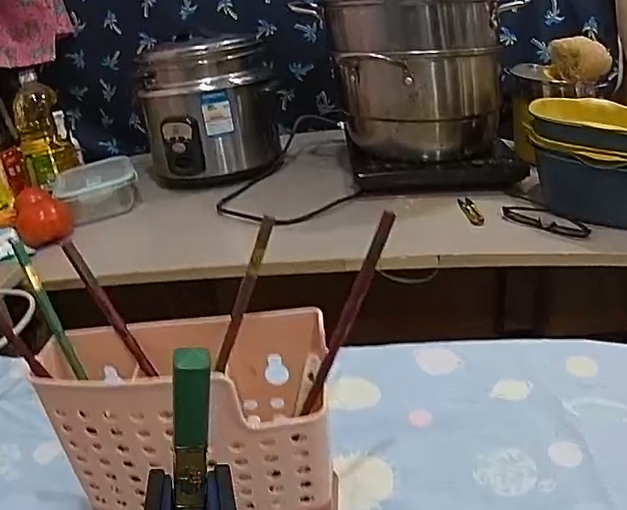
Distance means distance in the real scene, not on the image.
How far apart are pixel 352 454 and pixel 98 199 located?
0.669m

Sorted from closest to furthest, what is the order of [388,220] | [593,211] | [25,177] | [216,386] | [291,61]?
[216,386], [388,220], [593,211], [25,177], [291,61]

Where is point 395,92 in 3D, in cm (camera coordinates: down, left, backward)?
(-24.2, -12.9, -82.2)

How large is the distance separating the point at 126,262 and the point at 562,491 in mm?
614

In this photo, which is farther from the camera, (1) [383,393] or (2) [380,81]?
(2) [380,81]

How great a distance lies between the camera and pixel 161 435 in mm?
325

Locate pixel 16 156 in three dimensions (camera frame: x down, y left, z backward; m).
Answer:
(-0.229, 0.608, -1.068)

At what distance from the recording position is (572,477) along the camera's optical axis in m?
0.384

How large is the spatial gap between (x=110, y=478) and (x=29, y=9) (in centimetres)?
108.4

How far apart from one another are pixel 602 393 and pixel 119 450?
420mm

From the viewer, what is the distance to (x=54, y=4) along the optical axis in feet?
3.532

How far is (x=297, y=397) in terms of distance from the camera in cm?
37.9

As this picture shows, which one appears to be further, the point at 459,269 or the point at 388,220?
the point at 459,269

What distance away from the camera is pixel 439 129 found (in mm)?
846

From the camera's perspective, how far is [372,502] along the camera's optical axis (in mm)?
387

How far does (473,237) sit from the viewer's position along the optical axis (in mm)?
725

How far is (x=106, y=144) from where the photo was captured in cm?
132.7

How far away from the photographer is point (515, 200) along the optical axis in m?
0.840

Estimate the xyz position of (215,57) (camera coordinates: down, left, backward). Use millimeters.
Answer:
(-344, 153, -928)

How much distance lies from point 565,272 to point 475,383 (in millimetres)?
395

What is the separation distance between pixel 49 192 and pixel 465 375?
0.847 metres

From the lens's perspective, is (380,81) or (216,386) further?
(380,81)

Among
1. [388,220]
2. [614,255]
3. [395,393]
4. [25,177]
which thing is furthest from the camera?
[25,177]
